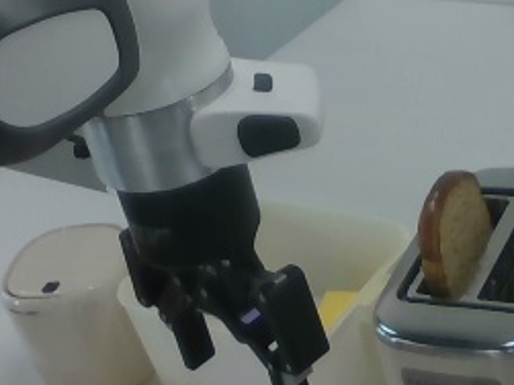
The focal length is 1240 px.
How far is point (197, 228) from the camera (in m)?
0.676
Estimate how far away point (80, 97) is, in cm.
57.8
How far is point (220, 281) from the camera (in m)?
0.710
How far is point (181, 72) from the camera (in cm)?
62.9
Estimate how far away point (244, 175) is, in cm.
69.0
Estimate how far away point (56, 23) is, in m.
0.558
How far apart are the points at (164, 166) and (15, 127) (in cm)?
10.2
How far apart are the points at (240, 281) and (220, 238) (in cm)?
3.0
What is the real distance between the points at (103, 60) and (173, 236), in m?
0.129
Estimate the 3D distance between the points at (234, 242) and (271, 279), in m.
0.029
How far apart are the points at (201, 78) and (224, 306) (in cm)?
14.2
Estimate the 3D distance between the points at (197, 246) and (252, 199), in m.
0.044
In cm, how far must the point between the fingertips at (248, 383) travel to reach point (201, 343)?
4.6
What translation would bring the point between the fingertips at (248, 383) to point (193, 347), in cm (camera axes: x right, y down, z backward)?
-3.7, -2.1, -2.0
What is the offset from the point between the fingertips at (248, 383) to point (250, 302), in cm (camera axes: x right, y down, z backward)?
0.4, -5.5, 5.8
